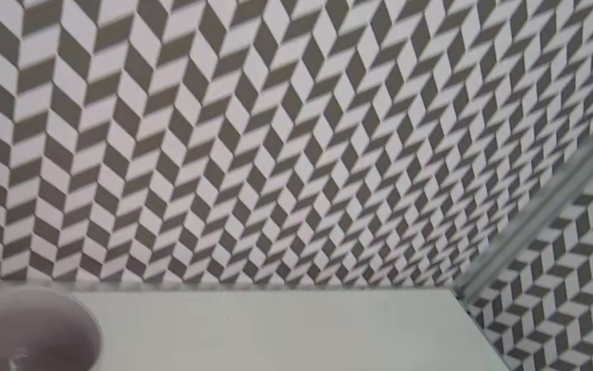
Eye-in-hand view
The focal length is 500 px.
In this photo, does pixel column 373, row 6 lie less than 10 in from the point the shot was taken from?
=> no
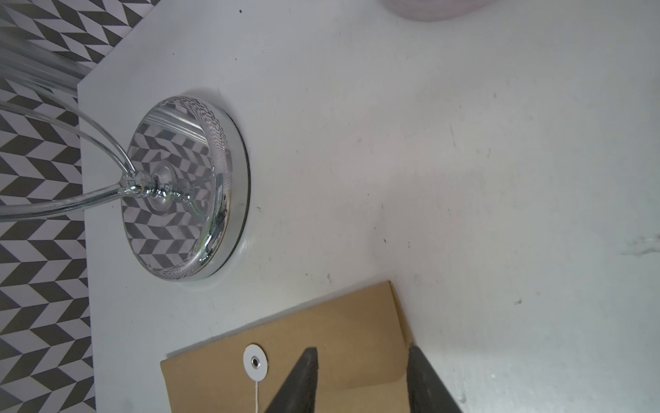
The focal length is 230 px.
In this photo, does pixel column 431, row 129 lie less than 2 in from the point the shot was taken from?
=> no
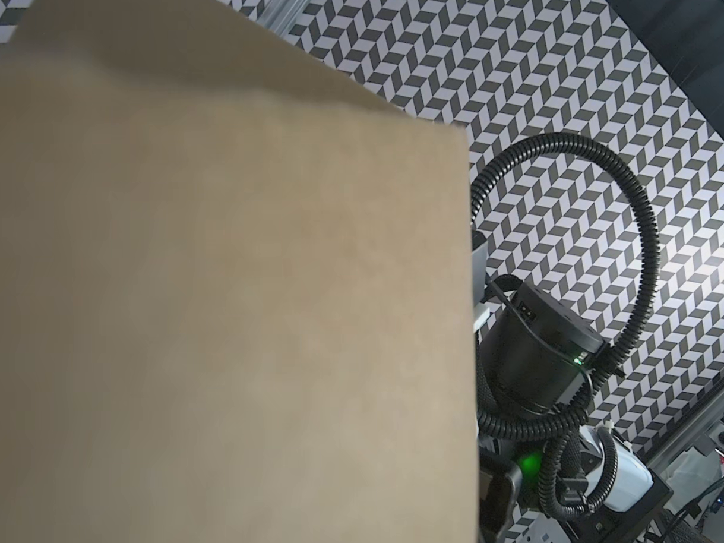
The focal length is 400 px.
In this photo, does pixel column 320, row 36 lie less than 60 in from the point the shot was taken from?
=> yes
